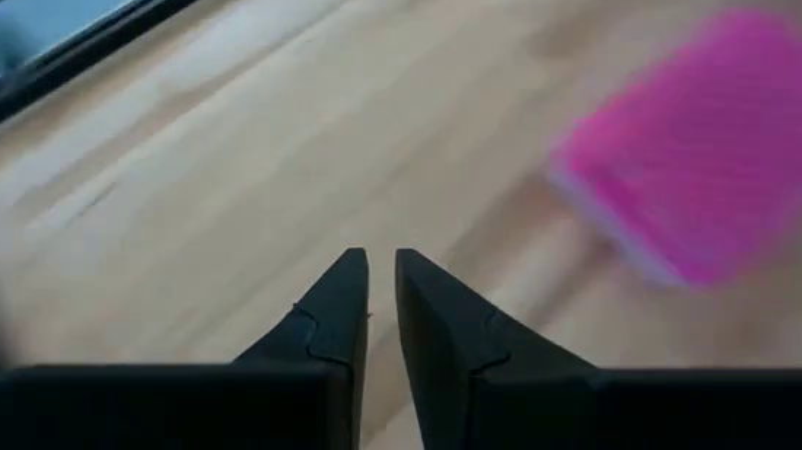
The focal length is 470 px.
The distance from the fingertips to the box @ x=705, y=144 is 29 cm.
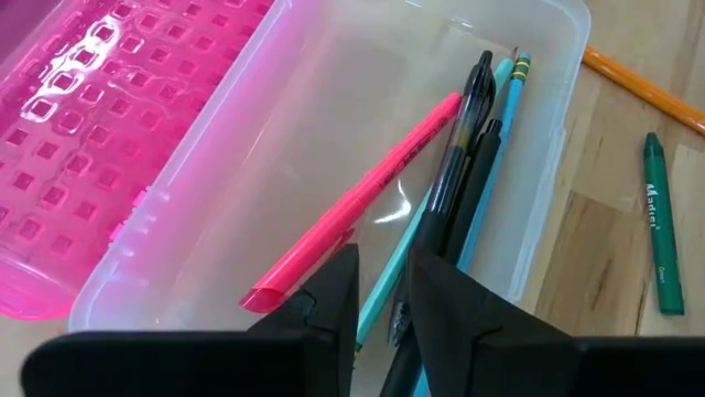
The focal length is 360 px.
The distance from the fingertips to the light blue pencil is 9 cm.
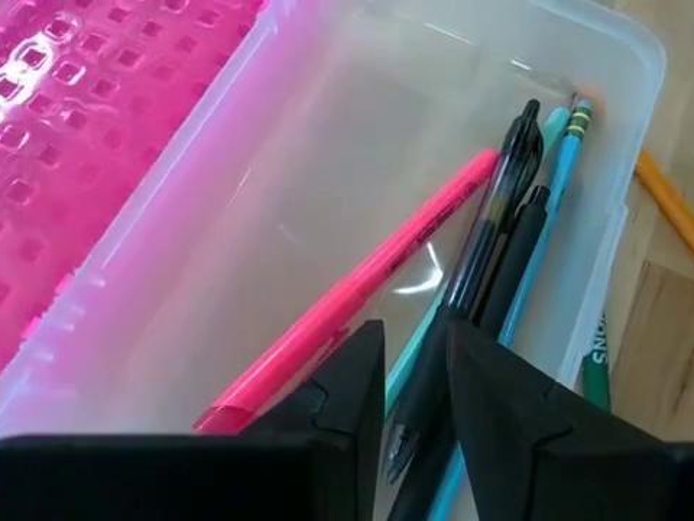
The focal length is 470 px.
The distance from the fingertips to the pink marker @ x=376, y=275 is 5 cm.
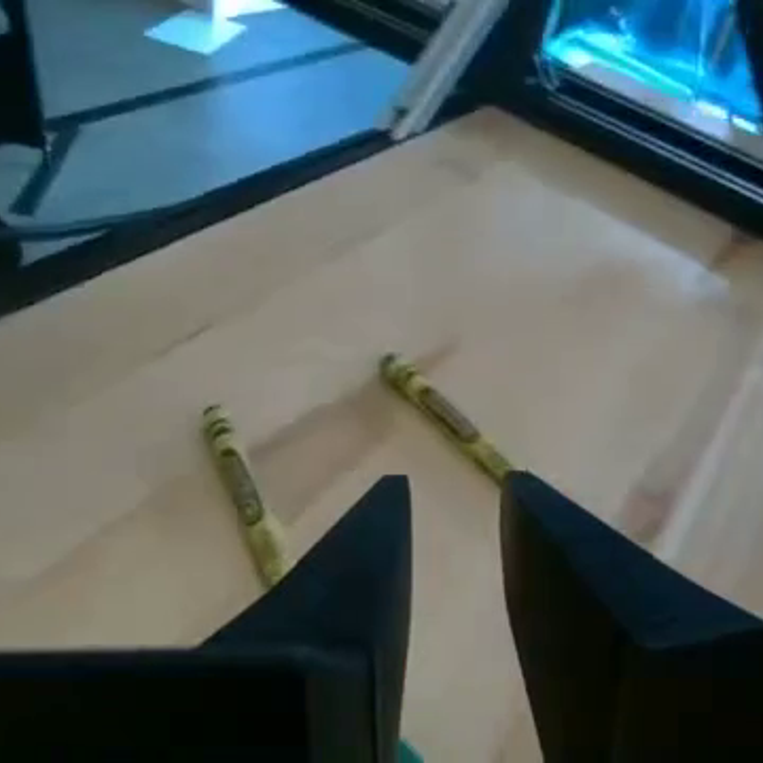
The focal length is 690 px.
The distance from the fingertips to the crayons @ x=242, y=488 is 12 cm.
